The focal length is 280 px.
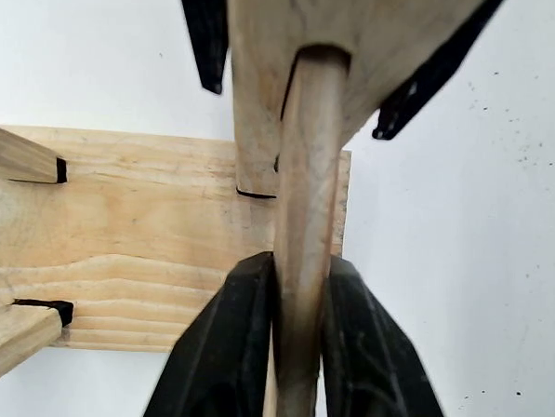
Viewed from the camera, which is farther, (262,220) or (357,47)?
(262,220)

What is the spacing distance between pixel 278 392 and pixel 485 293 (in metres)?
0.199

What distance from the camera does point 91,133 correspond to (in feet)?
0.529

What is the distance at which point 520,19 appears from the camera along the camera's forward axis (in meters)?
0.196

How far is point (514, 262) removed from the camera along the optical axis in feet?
0.659

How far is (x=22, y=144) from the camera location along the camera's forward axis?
0.127 m

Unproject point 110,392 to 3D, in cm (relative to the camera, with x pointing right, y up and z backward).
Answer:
(-11.3, -12.3, -18.4)

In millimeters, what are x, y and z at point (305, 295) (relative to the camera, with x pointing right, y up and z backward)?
(7, -23, -72)

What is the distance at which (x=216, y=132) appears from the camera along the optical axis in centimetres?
18.6

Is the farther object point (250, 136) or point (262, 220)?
point (262, 220)

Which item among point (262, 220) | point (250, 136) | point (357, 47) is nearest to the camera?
point (357, 47)

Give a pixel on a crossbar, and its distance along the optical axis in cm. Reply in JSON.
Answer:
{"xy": [305, 174], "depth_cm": 6.9}

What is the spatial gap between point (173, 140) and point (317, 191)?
11.8 centimetres

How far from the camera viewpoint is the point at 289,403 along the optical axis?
7.6cm

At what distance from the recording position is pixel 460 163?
7.73 inches

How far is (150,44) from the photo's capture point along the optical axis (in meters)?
0.182

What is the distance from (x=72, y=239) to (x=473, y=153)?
25.9cm

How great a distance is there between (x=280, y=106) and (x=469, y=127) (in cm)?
17.9
